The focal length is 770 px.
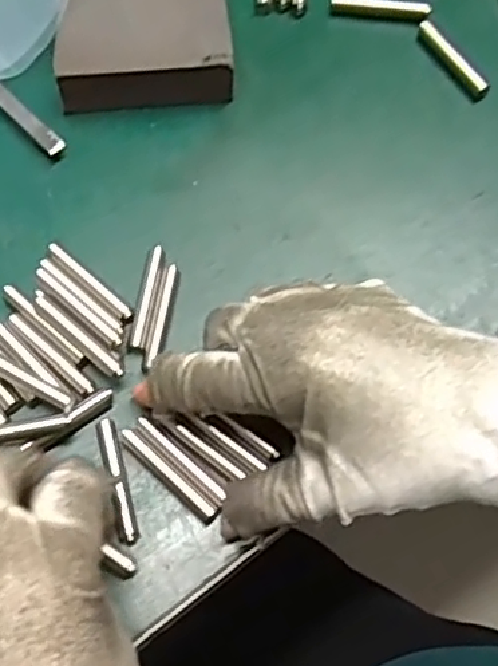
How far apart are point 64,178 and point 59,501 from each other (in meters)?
0.172

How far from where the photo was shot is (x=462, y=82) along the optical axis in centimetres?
38.8

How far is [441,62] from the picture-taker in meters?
0.394

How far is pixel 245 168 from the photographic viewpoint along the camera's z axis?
0.363 meters

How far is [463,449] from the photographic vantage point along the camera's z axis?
24.4cm

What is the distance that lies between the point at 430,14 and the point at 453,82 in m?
0.041

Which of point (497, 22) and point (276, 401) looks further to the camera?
point (497, 22)

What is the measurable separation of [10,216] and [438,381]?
0.673 ft

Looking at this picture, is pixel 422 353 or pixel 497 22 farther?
pixel 497 22

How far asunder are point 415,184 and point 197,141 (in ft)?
0.336

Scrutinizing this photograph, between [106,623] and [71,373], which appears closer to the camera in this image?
[106,623]

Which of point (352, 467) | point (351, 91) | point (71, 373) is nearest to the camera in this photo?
point (352, 467)

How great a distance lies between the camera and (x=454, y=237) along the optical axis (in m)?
0.352

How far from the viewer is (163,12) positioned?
366mm

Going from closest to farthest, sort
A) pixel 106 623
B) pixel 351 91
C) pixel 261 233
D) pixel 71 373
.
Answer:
pixel 106 623 → pixel 71 373 → pixel 261 233 → pixel 351 91

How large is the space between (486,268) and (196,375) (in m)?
0.147

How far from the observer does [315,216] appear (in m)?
0.354

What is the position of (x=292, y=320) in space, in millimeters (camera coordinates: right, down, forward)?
(15, -4, 272)

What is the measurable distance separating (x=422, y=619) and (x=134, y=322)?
0.328 m

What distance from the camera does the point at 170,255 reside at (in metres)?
0.341

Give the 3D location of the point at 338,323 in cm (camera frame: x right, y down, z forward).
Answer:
(3.0, -0.3, 26.6)

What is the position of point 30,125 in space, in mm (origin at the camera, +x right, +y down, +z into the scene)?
(-102, -96, 358)

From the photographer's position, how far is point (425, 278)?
342 mm
